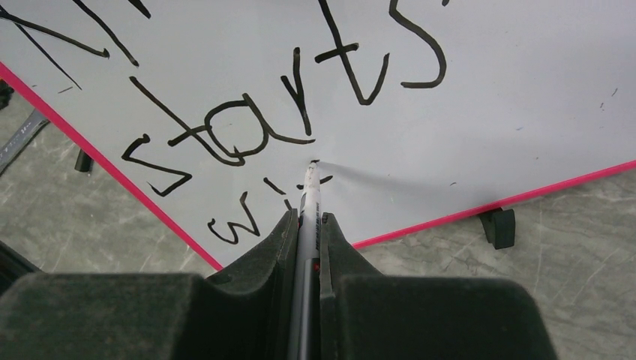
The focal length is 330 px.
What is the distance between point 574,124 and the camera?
18.3 cm

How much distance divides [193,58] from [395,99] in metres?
0.10

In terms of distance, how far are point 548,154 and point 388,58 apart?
4.76 inches

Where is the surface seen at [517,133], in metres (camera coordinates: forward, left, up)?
(0.185, -0.111, 0.026)

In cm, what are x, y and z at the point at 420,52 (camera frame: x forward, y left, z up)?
(15.3, -4.6, 6.0)

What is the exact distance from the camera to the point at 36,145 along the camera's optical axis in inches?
14.81

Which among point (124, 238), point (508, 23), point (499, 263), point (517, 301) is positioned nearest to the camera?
point (517, 301)

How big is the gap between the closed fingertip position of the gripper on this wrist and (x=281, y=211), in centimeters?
7.2

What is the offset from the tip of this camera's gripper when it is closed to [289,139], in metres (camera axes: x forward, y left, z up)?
(0.032, 0.014, 0.040)

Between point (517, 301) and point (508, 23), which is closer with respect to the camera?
point (517, 301)

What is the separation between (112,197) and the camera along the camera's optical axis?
1.112ft

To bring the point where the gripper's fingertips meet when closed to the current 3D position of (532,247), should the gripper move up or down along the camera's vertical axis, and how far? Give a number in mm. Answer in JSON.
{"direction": "down", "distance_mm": 31}

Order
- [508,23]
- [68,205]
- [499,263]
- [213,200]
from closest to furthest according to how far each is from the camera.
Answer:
1. [508,23]
2. [213,200]
3. [499,263]
4. [68,205]

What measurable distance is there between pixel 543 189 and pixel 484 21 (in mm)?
127

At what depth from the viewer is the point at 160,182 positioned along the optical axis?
19.7 cm

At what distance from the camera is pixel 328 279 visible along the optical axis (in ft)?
0.25

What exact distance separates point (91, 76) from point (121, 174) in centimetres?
6.1

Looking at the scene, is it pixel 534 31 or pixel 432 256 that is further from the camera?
pixel 432 256

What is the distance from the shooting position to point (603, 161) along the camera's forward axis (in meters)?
0.20

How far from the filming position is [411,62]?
15.6 cm

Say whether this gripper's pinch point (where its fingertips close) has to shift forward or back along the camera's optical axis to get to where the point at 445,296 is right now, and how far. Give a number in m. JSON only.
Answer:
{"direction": "back", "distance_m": 0.115}

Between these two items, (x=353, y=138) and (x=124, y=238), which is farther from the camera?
(x=124, y=238)

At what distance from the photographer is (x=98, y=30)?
139mm

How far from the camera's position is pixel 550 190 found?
8.42 inches

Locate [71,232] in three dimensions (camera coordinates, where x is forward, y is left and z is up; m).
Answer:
(0.348, 0.273, -0.059)

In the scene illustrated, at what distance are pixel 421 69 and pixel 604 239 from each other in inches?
7.32

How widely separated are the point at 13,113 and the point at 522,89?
533 millimetres
